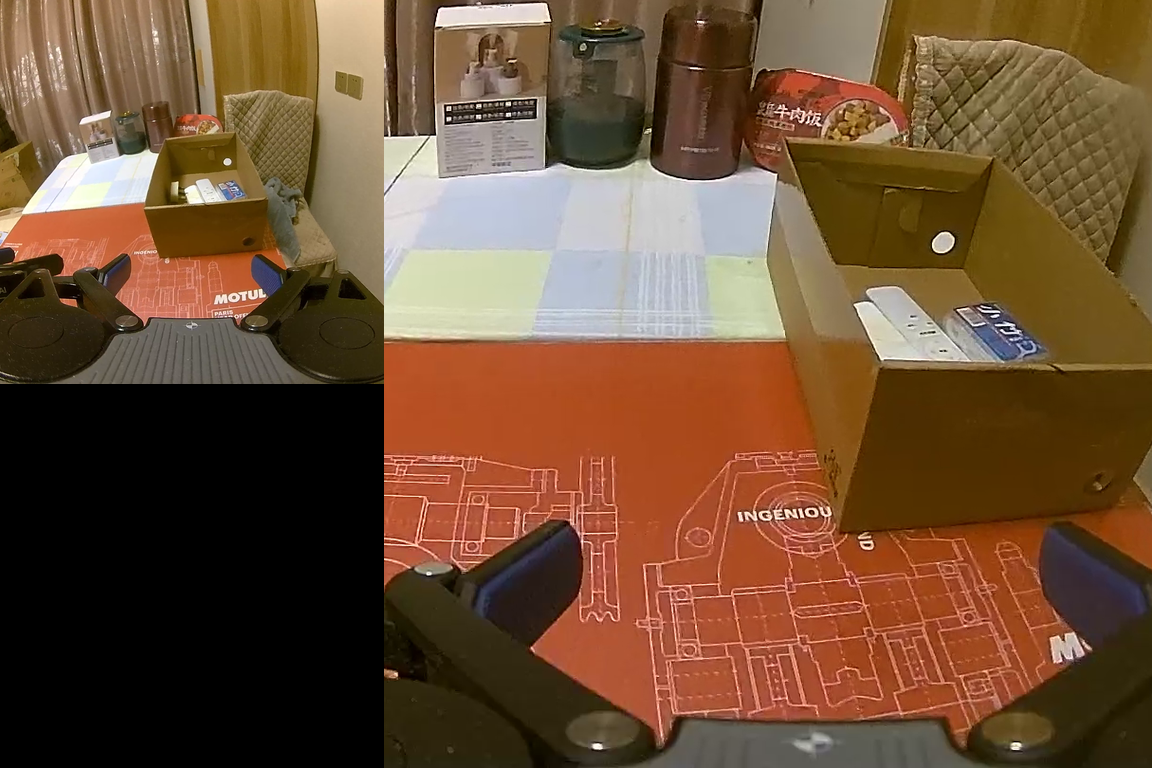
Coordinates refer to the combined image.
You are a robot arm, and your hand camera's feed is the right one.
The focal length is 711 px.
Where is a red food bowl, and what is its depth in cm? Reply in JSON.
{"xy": [827, 119], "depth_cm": 82.9}
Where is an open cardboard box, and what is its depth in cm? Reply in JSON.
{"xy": [1011, 447], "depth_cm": 40.6}
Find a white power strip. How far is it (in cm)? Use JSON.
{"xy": [917, 323], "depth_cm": 59.6}
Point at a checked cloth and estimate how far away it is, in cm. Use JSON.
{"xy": [500, 247], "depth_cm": 63.0}
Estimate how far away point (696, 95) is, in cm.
76.1
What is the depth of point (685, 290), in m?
0.62
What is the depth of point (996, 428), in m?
0.39
